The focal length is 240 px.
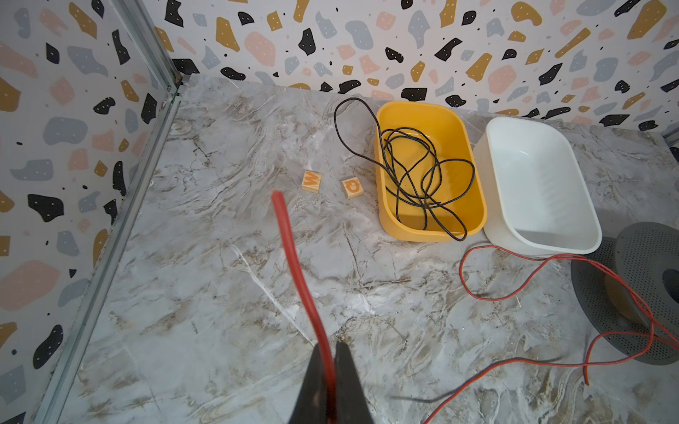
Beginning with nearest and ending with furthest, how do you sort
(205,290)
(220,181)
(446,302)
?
1. (205,290)
2. (446,302)
3. (220,181)

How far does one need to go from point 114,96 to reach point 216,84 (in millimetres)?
168

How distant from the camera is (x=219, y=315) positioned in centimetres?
33.2

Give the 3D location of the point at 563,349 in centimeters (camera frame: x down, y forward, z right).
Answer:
(17.9, 36.3, 34.9)

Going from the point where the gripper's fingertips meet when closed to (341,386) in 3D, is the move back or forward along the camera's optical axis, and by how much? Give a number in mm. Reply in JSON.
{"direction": "back", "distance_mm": 24}

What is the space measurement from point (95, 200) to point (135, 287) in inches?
6.28

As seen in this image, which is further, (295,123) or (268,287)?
(295,123)

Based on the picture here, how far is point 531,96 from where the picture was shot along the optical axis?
0.534 meters

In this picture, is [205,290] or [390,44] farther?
[390,44]

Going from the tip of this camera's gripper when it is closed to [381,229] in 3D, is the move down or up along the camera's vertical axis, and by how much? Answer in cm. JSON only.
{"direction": "up", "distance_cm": 4.2}

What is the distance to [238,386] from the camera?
304 mm

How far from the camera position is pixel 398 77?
50.7 centimetres

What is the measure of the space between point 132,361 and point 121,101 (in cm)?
39.2

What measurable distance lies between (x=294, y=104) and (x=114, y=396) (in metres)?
0.505

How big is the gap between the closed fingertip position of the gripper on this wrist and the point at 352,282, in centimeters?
27.7

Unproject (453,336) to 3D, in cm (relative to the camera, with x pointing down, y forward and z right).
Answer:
(15.7, 35.3, 17.5)

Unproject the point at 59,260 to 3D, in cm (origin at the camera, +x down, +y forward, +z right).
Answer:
(4.6, 33.1, -38.3)

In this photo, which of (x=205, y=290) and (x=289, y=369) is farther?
(x=205, y=290)

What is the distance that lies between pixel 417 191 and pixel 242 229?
12.22 inches

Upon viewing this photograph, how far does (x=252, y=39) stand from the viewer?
0.447m

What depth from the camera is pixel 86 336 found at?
31.2 centimetres

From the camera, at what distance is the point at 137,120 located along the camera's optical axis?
44.8 cm

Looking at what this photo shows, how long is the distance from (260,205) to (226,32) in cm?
31.1

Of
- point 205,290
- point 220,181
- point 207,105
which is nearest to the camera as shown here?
point 205,290

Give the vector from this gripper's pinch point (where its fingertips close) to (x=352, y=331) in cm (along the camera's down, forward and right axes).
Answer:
(9.4, 24.8, 2.6)

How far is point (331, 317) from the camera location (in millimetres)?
346

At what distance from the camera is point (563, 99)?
53.6 cm
